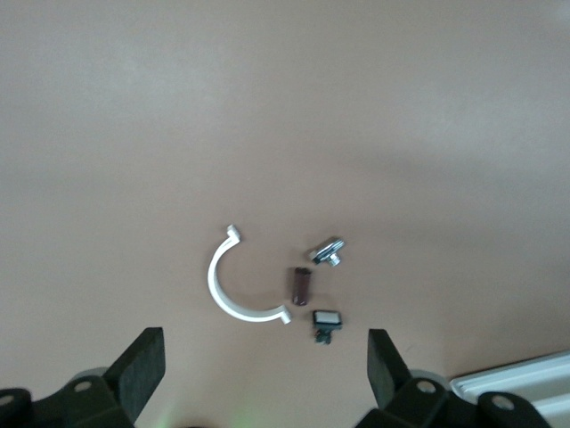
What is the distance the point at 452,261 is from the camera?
0.609m

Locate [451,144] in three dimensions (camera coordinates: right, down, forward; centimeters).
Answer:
(26.3, -11.9, 55.2)

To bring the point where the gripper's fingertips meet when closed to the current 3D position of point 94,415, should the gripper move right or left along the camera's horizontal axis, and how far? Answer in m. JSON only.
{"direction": "left", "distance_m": 0.040}

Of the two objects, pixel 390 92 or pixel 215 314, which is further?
pixel 215 314

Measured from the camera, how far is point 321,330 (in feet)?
2.047

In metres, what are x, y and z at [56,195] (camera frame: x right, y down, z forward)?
(-0.380, -0.036, 0.562)

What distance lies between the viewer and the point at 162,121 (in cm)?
53.4

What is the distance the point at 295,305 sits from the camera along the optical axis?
2.051ft

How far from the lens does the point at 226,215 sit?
0.577 m

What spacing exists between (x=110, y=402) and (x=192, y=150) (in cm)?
48.7

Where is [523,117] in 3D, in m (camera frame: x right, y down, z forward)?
(0.374, -0.160, 0.543)

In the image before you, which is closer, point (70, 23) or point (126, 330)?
point (70, 23)

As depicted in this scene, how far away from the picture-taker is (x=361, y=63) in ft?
1.695

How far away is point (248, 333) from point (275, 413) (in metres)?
0.194

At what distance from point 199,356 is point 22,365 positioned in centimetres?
33.6

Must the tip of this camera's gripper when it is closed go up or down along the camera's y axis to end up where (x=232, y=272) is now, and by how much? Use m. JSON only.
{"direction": "down", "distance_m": 0.033}

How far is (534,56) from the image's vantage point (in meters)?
0.519

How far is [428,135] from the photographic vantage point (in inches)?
21.57

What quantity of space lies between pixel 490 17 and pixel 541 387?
0.648 meters

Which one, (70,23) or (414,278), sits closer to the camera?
(70,23)

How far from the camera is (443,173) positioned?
0.565m

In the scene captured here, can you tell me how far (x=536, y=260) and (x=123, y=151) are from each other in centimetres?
73.2

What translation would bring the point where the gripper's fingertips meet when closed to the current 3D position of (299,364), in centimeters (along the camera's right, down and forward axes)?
(3.3, 21.9, 49.7)

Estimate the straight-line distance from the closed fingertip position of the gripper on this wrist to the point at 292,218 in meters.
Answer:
0.422

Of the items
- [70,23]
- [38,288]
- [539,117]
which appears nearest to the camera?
[70,23]

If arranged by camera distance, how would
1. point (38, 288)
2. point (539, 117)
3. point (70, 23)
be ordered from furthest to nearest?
point (38, 288) > point (539, 117) > point (70, 23)

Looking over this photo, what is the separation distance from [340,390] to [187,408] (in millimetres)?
308
